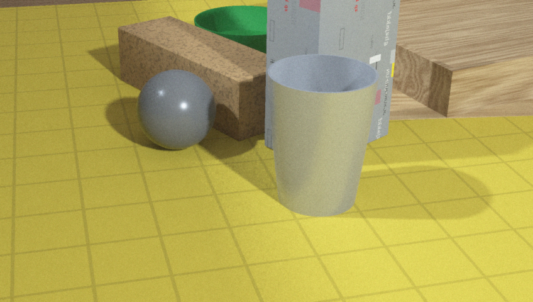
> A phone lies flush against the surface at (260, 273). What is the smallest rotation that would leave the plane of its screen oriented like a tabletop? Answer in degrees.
0°
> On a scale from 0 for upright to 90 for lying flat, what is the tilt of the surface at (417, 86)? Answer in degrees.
0°
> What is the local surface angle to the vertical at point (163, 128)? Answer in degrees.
3°
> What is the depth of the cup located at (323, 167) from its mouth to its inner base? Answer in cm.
6 centimeters
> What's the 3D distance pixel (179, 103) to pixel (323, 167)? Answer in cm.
9 centimeters
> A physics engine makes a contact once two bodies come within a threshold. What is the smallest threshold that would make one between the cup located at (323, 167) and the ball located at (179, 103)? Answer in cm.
5 centimeters
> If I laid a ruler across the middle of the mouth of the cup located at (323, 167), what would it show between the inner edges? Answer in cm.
5 centimeters
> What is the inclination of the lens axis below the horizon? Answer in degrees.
26°
